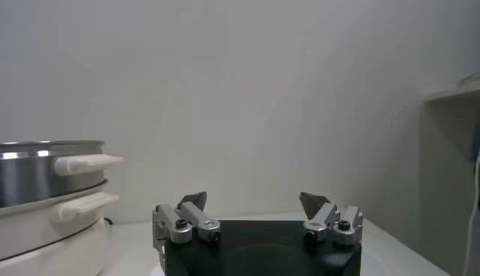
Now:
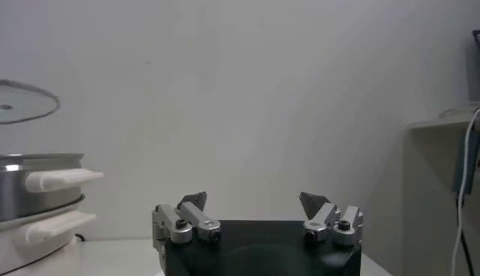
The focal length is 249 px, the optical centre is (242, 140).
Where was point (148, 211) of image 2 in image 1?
[168, 195]
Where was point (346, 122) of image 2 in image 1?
[359, 98]
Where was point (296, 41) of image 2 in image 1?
[303, 18]
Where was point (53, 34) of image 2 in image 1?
[67, 31]
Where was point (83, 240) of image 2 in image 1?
[111, 223]
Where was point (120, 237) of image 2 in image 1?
[144, 219]
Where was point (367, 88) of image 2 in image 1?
[379, 61]
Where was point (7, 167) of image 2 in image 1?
[39, 153]
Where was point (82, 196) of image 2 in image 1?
[105, 179]
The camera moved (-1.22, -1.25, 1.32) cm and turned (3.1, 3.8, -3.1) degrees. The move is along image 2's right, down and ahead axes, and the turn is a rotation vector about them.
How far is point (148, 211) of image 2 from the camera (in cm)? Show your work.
In image 1: (168, 195)
Lens distortion: small
Corrected for the turn = (168, 195) rotated by (-3.1, -3.8, 3.1) degrees = (145, 206)
Parallax in y = 206 − 211 = -5 px, too small to triangulate
Depth ≈ 66.0 cm
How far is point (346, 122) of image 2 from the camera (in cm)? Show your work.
In image 1: (359, 98)
Lens distortion: small
Corrected for the turn = (359, 98) rotated by (-3.1, -3.8, 3.1) degrees = (340, 118)
Parallax in x = 340 − 346 = -6 px, too small to triangulate
Depth ≈ 72.6 cm
